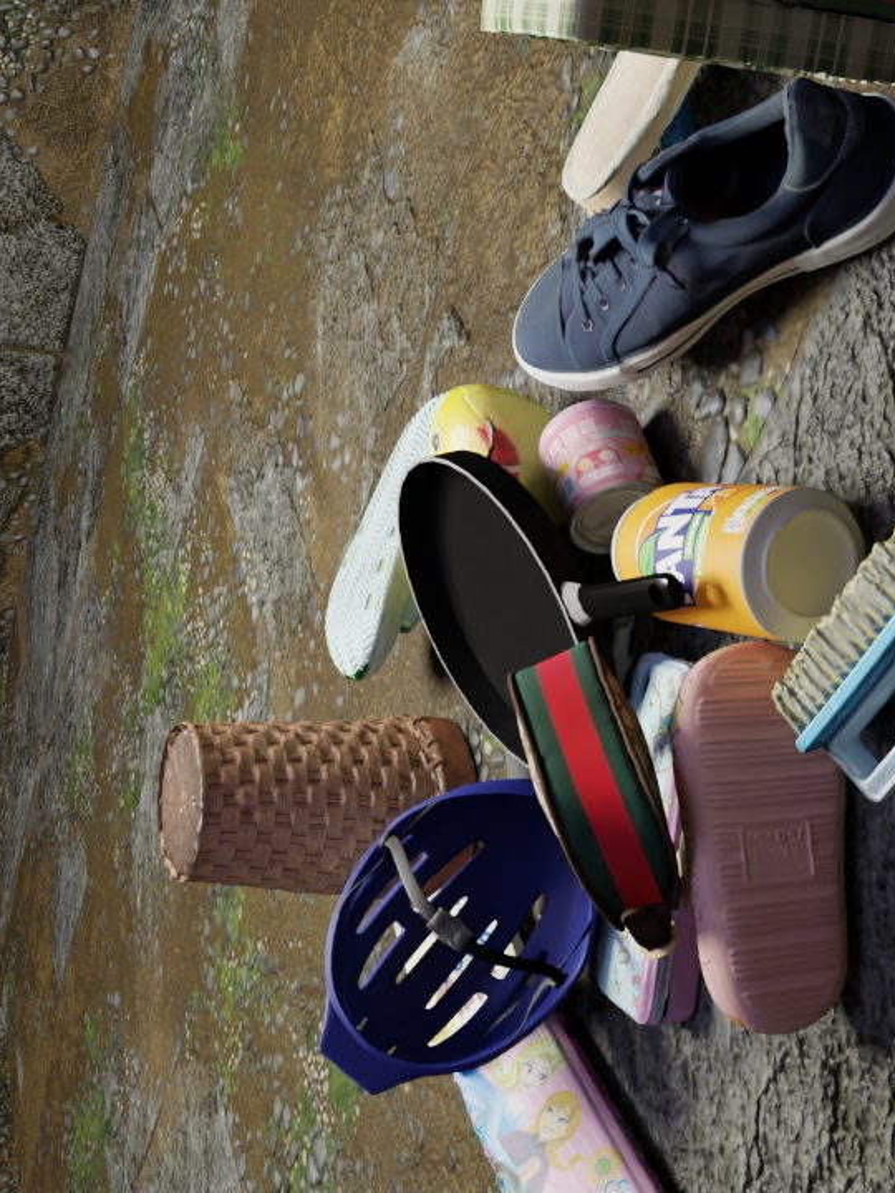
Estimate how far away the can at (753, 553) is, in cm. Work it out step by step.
Edges: (616, 528), (855, 573)
Actual span across the view ~ 13.1 cm
Span in pixels = sqrt((855 - 616)**2 + (573 - 528)**2) = 243 px
Focal length ~ 1520 px
Depth = focal length * actual span / span in pixels = 1520 * 13.1 / 243 = 81.9 cm
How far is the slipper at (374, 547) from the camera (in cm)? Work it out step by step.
Edges: (443, 393), (350, 679)
Actual span across the view ~ 24.1 cm
Span in pixels = sqrt((443 - 350)**2 + (679 - 393)**2) = 301 px
Depth = focal length * actual span / span in pixels = 1520 * 24.1 / 301 = 121.7 cm
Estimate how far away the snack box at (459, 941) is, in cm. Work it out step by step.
Edges: (434, 891), (434, 1047)
Actual span across the view ~ 10.8 cm
Span in pixels = 1047 - 891 = 156 px
Depth = focal length * actual span / span in pixels = 1520 * 10.8 / 156 = 105.2 cm
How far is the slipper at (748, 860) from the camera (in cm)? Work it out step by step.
Edges: (743, 643), (793, 1033)
Actual span across the view ~ 20.3 cm
Span in pixels = sqrt((793 - 743)**2 + (1033 - 643)**2) = 393 px
Depth = focal length * actual span / span in pixels = 1520 * 20.3 / 393 = 78.5 cm
